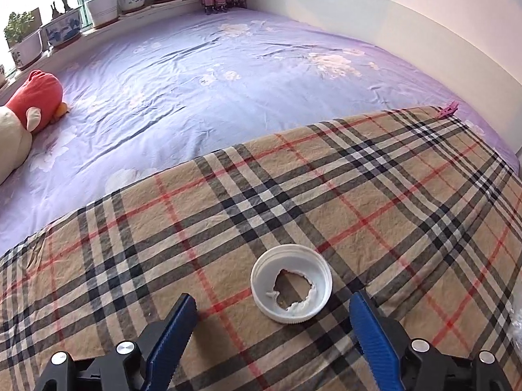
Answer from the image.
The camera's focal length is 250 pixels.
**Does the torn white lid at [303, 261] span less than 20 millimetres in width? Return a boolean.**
false

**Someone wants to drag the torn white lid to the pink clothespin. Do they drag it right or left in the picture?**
right

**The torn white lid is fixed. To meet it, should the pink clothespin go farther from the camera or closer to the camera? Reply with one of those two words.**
closer

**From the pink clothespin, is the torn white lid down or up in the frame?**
down

